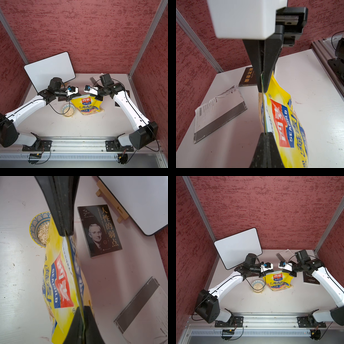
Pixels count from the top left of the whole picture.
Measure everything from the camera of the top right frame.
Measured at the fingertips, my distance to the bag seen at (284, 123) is 8 cm.
